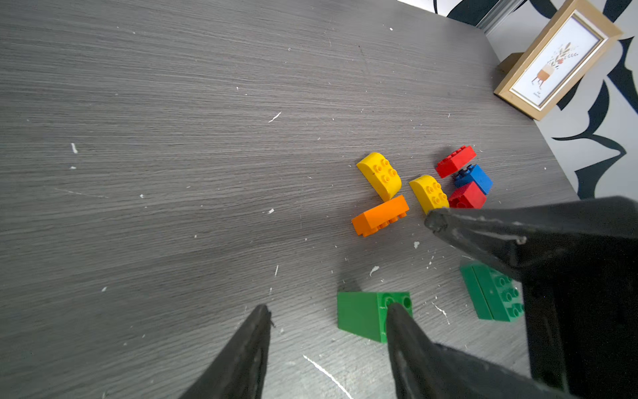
How much reach is still needed along the approach axis to get level with the small green brick seen at (501, 295)?
12.0 centimeters
How far does the orange brick seen at (375, 219) sit from the gripper fingertips?
16.3 centimeters
From the wrist camera view, how far is the studs-up green brick seen at (362, 308) from the fingertips?
10.2 centimeters
